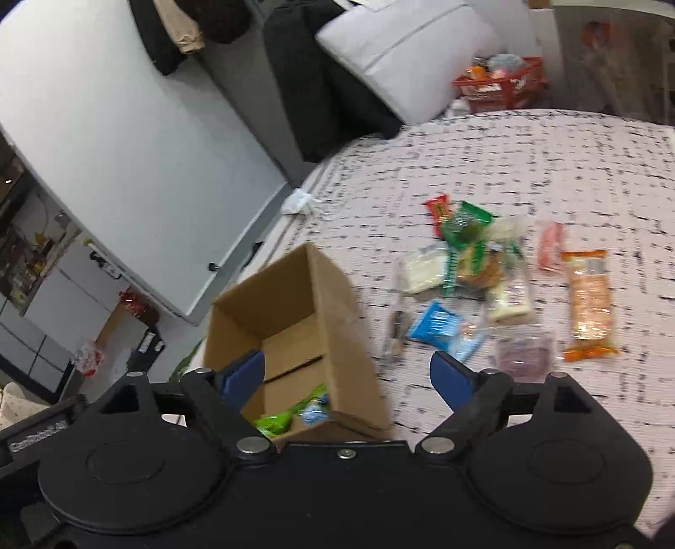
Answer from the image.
which one is more distant the spot at 537,229 or the spot at 220,183
[A] the spot at 220,183 [B] the spot at 537,229
A
Is the spot at 492,344 set back farther from the camera than the spot at 339,194?
[A] No [B] Yes
A
distance camera the spot at 580,200
[A] 276 millimetres [B] 487 millimetres
A
The spot at 118,478 — depth?
[A] 37 millimetres [B] 13 millimetres [C] 22 millimetres [D] 62 millimetres
A
Can you tell how far the spot at 104,269 is from the camera?
[A] 606 millimetres [B] 1263 millimetres
B
distance from the spot at 537,229 to the spot at 220,183?
[A] 672 millimetres [B] 1420 millimetres
B
